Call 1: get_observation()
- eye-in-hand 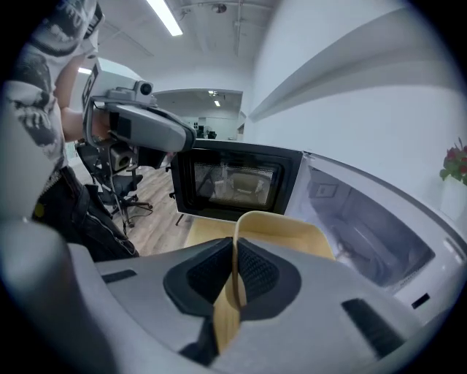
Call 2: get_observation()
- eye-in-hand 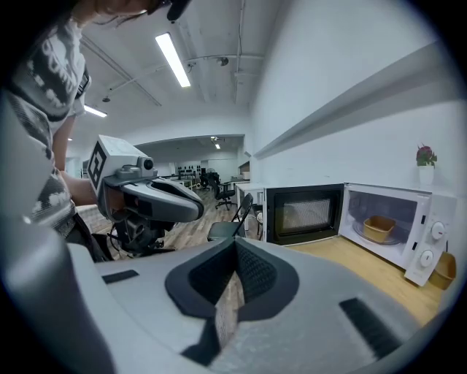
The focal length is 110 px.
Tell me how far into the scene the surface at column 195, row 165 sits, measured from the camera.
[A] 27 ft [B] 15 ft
[B]
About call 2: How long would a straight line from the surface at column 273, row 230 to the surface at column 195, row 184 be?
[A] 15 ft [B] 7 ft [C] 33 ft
[A]
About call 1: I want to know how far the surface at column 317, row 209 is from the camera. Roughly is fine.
1 ft
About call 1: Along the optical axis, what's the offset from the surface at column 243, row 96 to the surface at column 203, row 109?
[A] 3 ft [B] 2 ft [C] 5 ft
[C]
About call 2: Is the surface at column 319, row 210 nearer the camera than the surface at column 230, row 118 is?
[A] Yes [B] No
[A]
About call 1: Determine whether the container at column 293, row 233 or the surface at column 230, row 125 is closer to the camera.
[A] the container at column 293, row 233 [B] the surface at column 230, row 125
[A]
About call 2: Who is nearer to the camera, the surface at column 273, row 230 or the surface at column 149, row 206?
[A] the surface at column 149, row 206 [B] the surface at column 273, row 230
[A]
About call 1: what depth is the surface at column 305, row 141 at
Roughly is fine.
2 ft
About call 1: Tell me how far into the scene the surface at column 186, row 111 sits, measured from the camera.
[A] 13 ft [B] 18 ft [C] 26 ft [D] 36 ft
[A]
